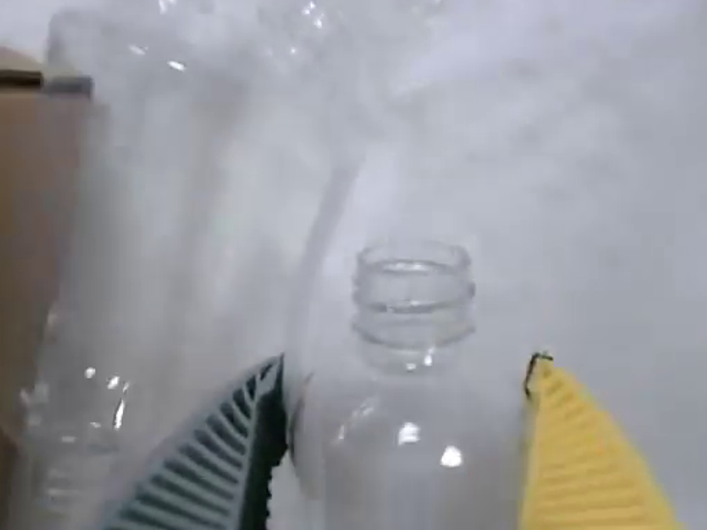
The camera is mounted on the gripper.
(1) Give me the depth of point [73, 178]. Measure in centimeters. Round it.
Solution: The depth is 14 centimeters.
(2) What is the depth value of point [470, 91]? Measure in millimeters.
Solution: Point [470, 91] sits about 135 millimeters away.
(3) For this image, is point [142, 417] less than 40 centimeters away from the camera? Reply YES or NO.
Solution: YES.
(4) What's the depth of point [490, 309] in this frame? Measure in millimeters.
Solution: Roughly 151 millimeters from the viewpoint.
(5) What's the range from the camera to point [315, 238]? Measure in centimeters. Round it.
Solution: 15 centimeters.
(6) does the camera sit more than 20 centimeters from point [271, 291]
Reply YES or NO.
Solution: NO.
